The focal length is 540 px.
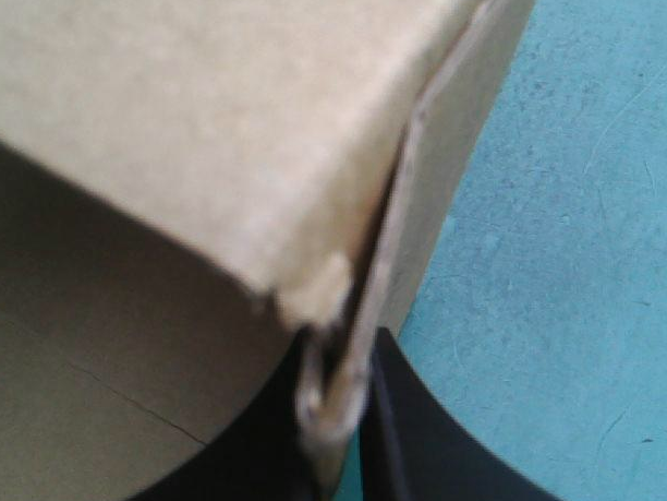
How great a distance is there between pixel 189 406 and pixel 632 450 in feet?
0.587

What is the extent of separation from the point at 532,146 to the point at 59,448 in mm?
253

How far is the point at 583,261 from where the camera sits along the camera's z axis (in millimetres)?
243

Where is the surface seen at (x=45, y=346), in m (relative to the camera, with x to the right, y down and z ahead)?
(-0.126, 0.042, 0.240)

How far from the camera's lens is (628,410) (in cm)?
22.1

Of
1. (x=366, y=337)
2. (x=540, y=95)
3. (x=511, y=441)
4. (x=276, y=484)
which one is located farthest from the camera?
(x=540, y=95)

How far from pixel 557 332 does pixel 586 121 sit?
10.9cm

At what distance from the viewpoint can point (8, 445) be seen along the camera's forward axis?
233 millimetres

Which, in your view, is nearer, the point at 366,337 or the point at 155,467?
the point at 366,337

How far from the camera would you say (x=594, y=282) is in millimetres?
240

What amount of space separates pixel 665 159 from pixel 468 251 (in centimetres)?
10.7

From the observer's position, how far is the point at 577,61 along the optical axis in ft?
0.921

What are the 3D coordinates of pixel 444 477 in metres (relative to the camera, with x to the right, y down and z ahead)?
(0.014, 0.028, 0.068)

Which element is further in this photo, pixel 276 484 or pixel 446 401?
pixel 446 401

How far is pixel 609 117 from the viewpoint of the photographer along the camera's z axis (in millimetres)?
268

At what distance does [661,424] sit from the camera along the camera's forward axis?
0.219 meters

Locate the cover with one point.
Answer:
[206,108]

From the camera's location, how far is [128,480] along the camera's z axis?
22.6cm
